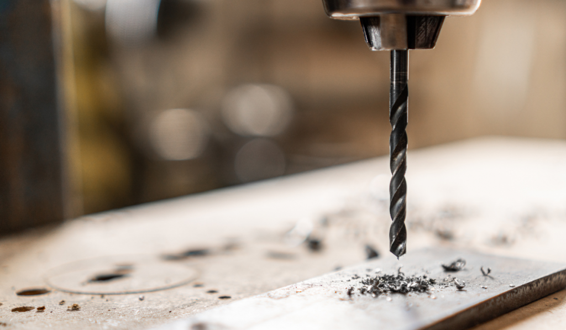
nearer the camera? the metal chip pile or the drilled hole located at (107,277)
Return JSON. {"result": "metal chip pile"}
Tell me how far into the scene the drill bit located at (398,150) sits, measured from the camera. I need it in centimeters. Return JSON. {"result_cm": 34.8}
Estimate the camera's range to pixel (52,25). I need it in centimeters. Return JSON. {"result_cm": 50.8}
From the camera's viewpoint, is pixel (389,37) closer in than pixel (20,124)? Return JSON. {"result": true}
